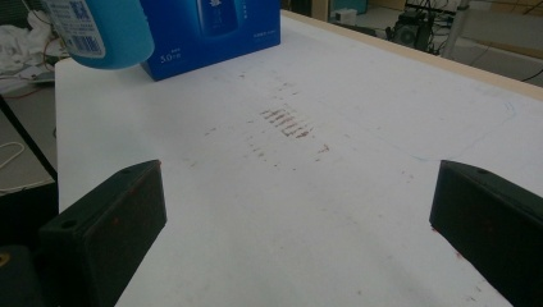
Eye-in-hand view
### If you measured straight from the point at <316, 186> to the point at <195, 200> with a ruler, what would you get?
12.8 cm

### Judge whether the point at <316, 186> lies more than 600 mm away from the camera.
no

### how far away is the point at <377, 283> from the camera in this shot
21.0 cm

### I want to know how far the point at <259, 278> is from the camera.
22.4 cm

